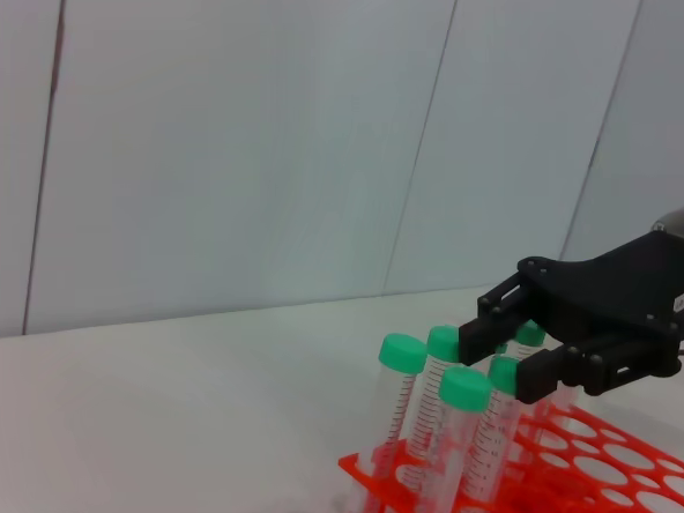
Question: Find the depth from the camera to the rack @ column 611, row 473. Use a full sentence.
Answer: In camera coordinates, the rack @ column 611, row 473 has a depth of 0.401 meters.

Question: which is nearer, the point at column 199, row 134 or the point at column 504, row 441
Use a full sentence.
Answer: Of the point at column 199, row 134 and the point at column 504, row 441, the shallower in depth is the point at column 504, row 441.

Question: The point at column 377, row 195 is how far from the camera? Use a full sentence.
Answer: Measured from the camera, the point at column 377, row 195 is 0.701 meters away.

